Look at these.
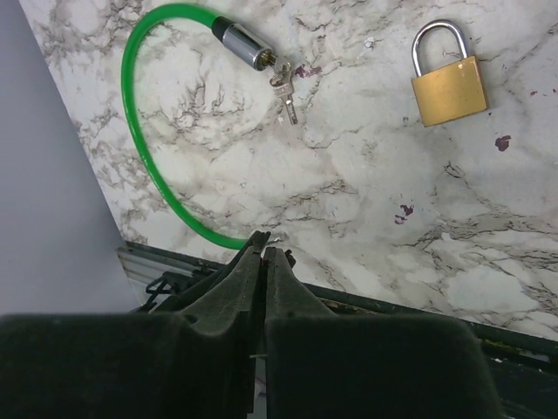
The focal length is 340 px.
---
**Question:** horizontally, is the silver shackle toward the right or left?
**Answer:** Right

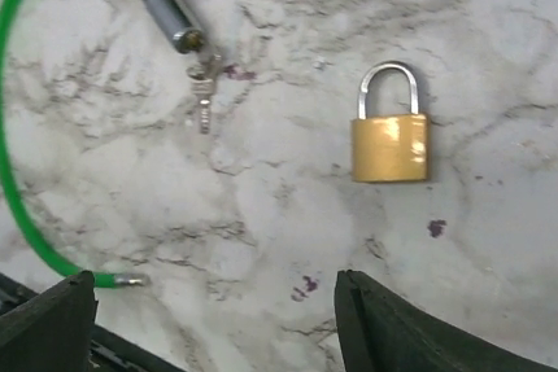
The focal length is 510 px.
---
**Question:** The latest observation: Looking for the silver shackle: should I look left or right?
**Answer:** Right

